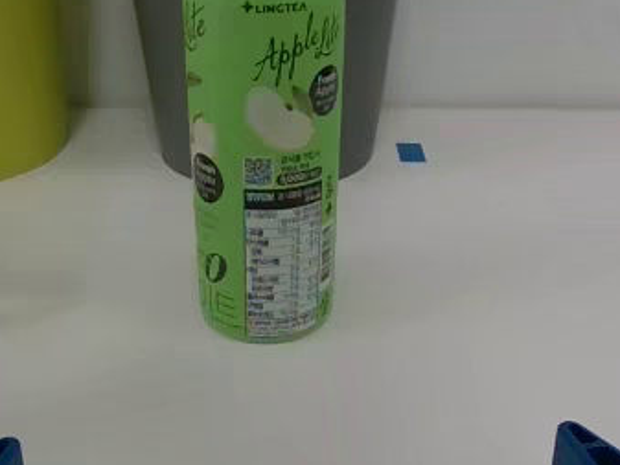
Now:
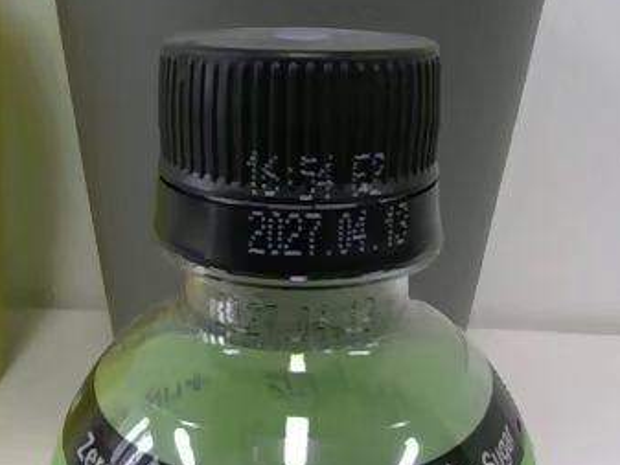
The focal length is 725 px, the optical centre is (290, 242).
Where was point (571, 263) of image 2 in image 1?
[473, 60]
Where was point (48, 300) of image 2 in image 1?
[88, 103]
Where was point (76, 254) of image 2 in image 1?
[109, 64]
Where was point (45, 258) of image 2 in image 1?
[85, 68]
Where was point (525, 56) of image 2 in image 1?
out of view
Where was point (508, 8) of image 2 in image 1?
out of view
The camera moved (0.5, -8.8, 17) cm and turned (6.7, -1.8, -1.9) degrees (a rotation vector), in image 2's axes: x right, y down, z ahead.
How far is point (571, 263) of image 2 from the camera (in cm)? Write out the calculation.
Match in image 1: (473, 60)
Lens distortion: small
Without the rotation = (473, 60) rotated by (-6.7, 1.8, 1.9) degrees = (498, 153)
Parallax in y = 153 − 263 = -110 px
Pixels from centre = 153 − 242 = -89 px
Depth = (focal length × move down − pixels from centre × move ahead) ÷ parallax = (725 × (-8.8) − (-89) × 17) ÷ (-110) = (-6380 − (-1513)) ÷ (-110) = -4867 ÷ (-110) = 44.2 cm
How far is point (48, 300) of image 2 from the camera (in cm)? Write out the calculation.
Match in image 1: (88, 103)
Lens distortion: small
Without the rotation = (88, 103) rotated by (-6.7, 1.8, 1.9) degrees = (119, 184)
Parallax in y = 184 − 300 = -116 px
Pixels from centre = 184 − 242 = -58 px
Depth = (focal length × move down − pixels from centre × move ahead) ÷ parallax = (725 × (-8.8) − (-58) × 17) ÷ (-116) = (-6380 − (-986)) ÷ (-116) = -5394 ÷ (-116) = 46.5 cm
